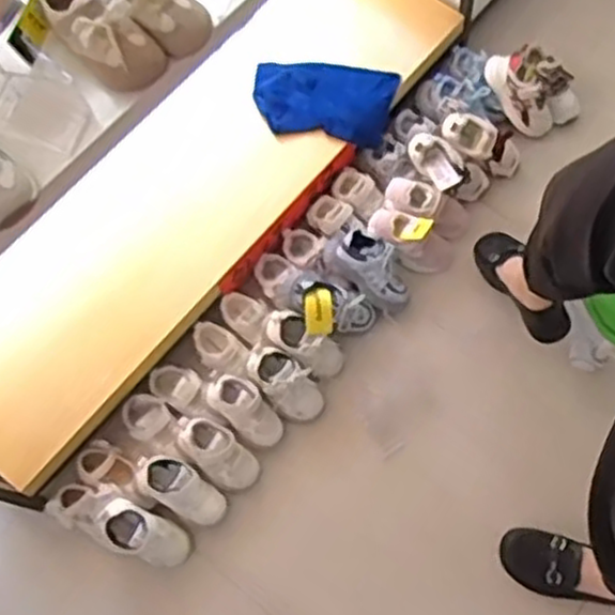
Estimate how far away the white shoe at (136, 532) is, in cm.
120.9
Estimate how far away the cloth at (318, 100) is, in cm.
143.1
